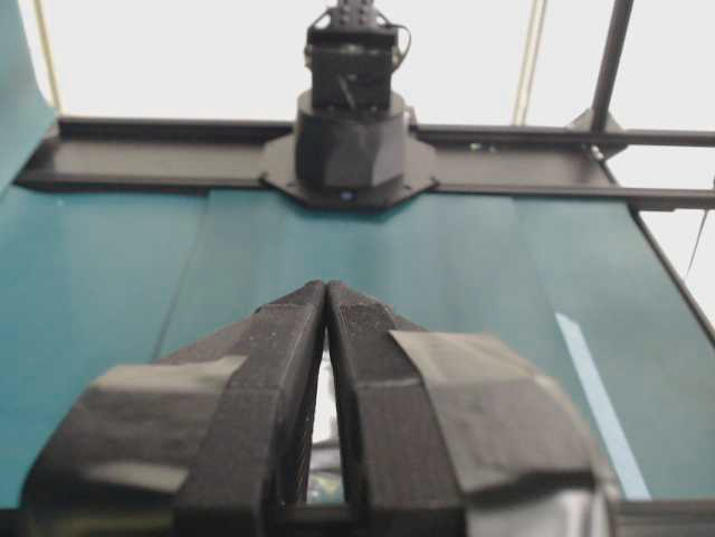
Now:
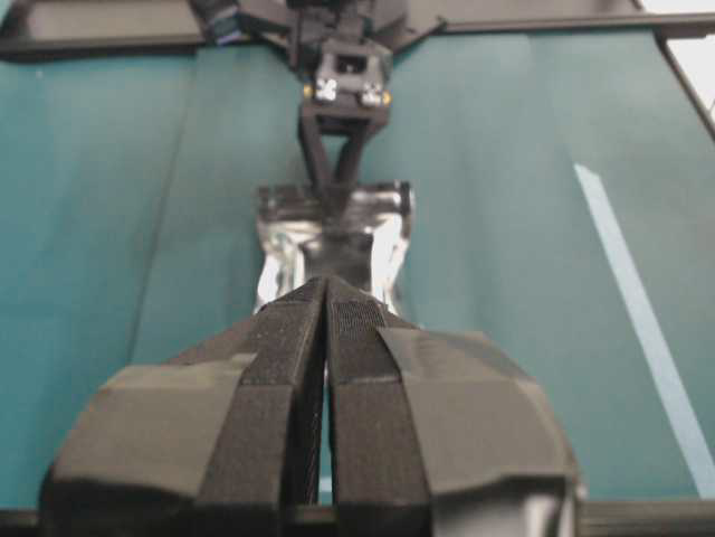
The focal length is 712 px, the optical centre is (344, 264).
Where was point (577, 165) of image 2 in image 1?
[557, 313]
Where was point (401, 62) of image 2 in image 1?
[397, 214]
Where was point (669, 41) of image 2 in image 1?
[642, 213]
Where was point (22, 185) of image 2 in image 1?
[34, 299]
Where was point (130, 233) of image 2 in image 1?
[133, 349]
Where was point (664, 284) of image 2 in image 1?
[641, 426]
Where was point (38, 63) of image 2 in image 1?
[60, 193]
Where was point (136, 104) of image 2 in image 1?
[149, 235]
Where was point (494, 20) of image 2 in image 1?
[482, 184]
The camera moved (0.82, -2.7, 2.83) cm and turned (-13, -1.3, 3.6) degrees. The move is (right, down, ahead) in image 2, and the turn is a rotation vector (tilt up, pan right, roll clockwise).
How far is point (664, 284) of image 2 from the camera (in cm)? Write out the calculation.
In image 1: (641, 426)
Lens distortion: small
Corrected for the turn = (641, 426) rotated by (13, 1.3, -3.6) degrees = (658, 244)
Parallax in y = 244 − 284 = -40 px
Pixels from centre = 244 − 264 = -20 px
Depth = (focal length × move down − pixels from centre × move ahead) ÷ parallax = (712 × (-2.7) − (-20) × 2.83) ÷ (-40) = (-1922.4 − (-56.6)) ÷ (-40) = -1865.8 ÷ (-40) = 46.6 cm
